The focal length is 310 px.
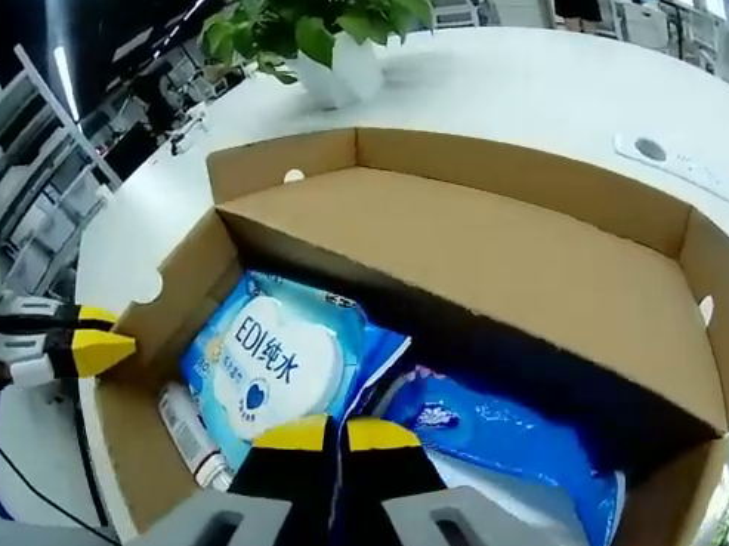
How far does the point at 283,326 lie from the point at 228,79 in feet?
19.637

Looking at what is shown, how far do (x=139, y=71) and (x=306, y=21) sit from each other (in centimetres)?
669.6

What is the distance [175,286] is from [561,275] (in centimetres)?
22.7

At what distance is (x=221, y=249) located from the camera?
0.209 metres

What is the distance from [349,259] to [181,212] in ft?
1.565

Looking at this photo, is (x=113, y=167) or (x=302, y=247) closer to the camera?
(x=302, y=247)

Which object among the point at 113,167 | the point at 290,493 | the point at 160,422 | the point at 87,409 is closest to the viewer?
the point at 290,493

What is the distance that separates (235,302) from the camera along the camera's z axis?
20.9 cm

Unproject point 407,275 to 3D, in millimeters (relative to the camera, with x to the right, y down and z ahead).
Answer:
(15, 1, 107)

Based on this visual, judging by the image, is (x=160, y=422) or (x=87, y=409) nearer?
(x=160, y=422)

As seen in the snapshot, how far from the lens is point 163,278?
182 mm

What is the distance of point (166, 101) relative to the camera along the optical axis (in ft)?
14.125

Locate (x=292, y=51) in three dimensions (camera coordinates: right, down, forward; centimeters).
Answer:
(-9.6, -32.5, 36.2)

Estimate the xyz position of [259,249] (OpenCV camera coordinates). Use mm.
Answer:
(-66, -15, 189)

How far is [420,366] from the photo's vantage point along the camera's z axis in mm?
126

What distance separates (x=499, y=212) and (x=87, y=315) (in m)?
0.286

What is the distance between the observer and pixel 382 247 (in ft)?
0.418

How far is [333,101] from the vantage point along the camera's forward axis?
18.48 inches

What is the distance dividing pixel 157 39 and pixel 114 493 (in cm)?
708.1

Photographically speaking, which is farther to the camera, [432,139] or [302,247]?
[432,139]

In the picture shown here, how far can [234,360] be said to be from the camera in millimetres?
159

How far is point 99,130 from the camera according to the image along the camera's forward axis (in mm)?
3913

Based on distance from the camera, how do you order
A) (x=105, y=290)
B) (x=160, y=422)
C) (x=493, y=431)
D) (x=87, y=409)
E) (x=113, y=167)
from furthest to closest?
(x=113, y=167) > (x=105, y=290) > (x=87, y=409) > (x=160, y=422) > (x=493, y=431)
